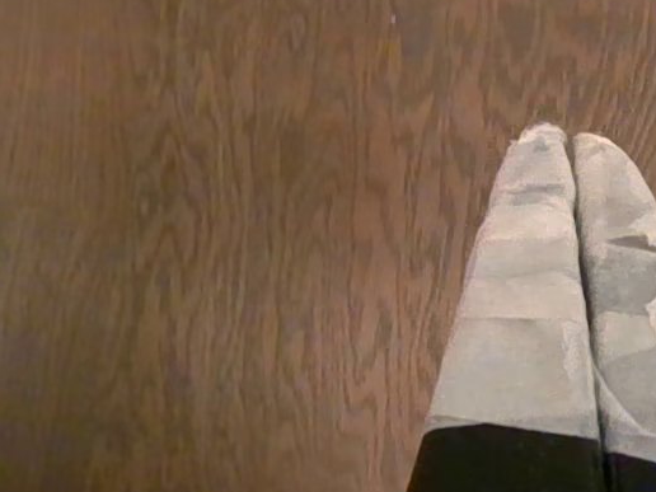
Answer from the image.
the surface at 399,178 distance from viewpoint (millimeters) ... 647
the surface at 548,12 to the surface at 144,79 dist (millimeters) ... 330
range the surface at 307,443 to the surface at 342,437 (millimeters) ... 27
